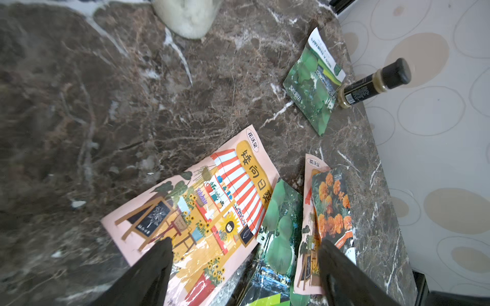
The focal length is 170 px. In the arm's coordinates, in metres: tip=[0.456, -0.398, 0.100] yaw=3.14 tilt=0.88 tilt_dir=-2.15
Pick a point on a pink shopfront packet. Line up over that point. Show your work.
Pink shopfront packet: at (202, 212)
Where the gripper would land: (195, 228)
Offset right in the picture ≈ 0.006 m
Offset up in the picture ≈ 0.014 m
Picture right, in the arm's axes = (cos(yaw), sin(yaw)) = (cos(3.14), sin(3.14)) = (-1.000, 0.002)
Picture up, in the arm's axes = (-sin(yaw), cos(yaw)) = (-0.002, -1.000)
Move = offset right × picture right + offset up × picture up = 0.006 × (-1.000, 0.002) + 0.014 × (-0.002, -1.000) = (-0.006, -0.014) m
New position = tip + move = (0.456, -0.398) + (-0.006, -0.014) = (0.450, -0.412) m
Length of the move = √((-0.006)² + (-0.014)²) = 0.015 m
Lined up before the move (within 0.02 m)? 0.015 < 0.02, so yes
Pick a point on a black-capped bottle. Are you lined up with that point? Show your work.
Black-capped bottle: at (371, 84)
Where the gripper would land: (195, 228)
Offset right in the picture ≈ 0.280 m
Offset up in the picture ≈ 0.205 m
Picture right, in the arm's axes = (cos(yaw), sin(yaw)) = (cos(3.14), sin(3.14)) = (-1.000, 0.002)
Picture up, in the arm's axes = (-sin(yaw), cos(yaw)) = (-0.002, -1.000)
Move = offset right × picture right + offset up × picture up = 0.280 × (-1.000, 0.002) + 0.205 × (-0.002, -1.000) = (-0.280, -0.204) m
New position = tip + move = (0.456, -0.398) + (-0.280, -0.204) = (0.176, -0.602) m
Length of the move = √((-0.280)² + (-0.204)²) = 0.346 m
Lined up (within 0.02 m)? 0.346 ≥ 0.02, so no
